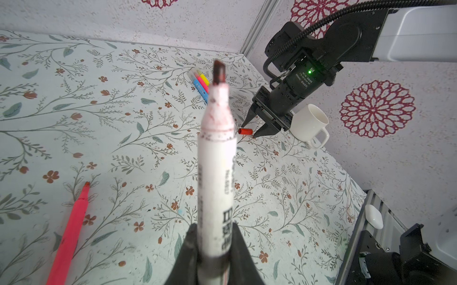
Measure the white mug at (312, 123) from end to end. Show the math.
Real span ≈ 11.3 cm
Endpoints: (301, 140), (322, 111)
Span in the image = √((322 - 301)² + (140 - 111)²) = 36 px
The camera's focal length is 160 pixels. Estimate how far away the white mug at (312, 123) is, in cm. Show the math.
Depth = focal length · real span / span in the image = 160 · 11.3 / 36 = 50.2 cm
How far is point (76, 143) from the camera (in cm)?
25.8
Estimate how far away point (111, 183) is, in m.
0.248
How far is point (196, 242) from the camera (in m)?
0.072
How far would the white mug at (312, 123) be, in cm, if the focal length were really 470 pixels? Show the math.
Depth = focal length · real span / span in the image = 470 · 11.3 / 36 = 147.5 cm
